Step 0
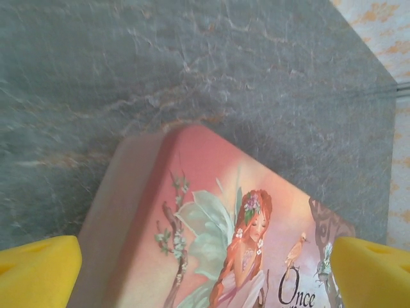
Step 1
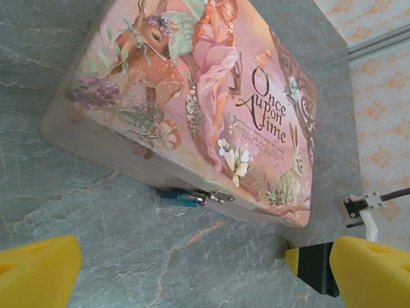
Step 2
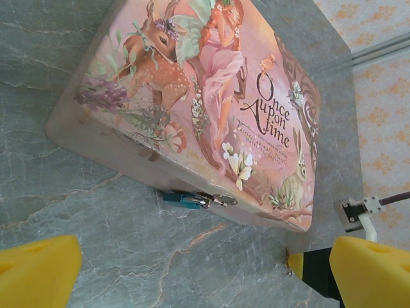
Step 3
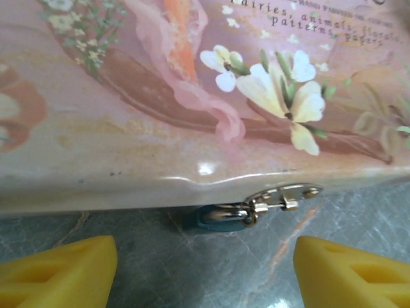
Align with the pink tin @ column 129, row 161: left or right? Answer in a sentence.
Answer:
Compared with the jaws, the pink tin @ column 129, row 161 is off to the left.
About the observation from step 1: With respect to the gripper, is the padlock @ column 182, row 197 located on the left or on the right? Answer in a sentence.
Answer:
To grasp the padlock @ column 182, row 197, the jaws have to slide left.
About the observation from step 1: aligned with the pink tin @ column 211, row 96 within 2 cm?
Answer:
Nope.
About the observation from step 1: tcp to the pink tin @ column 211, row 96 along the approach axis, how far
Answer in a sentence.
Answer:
Depth-wise, along the approach, the pink tin @ column 211, row 96 lies in front of the fingers by 11.3 cm.
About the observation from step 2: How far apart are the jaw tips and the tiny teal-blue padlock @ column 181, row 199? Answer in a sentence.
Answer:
The tiny teal-blue padlock @ column 181, row 199 sits 12.3 cm from the gripper's fingertips.
